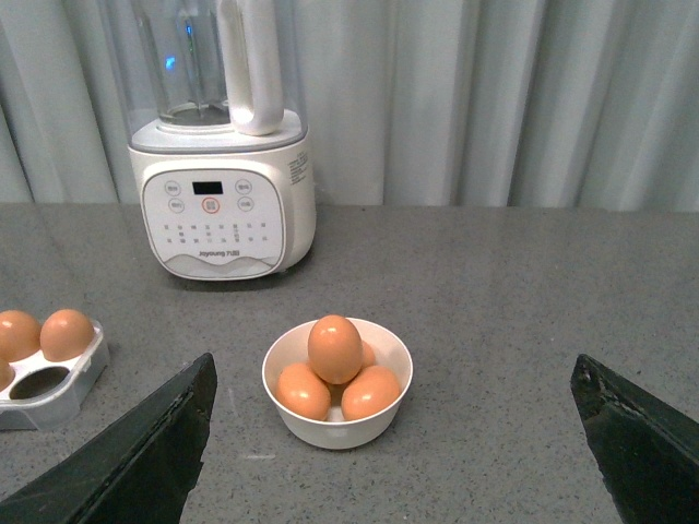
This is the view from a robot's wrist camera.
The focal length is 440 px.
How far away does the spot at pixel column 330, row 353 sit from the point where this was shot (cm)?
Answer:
roughly 32.3 centimeters
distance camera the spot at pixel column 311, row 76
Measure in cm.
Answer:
roughly 64.9 centimeters
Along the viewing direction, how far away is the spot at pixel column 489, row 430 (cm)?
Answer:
roughly 34.6 centimeters
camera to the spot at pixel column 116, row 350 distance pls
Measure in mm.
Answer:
roughly 430 millimeters
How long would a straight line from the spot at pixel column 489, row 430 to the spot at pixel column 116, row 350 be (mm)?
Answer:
roughly 358 millimeters
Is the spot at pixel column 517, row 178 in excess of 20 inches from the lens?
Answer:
yes
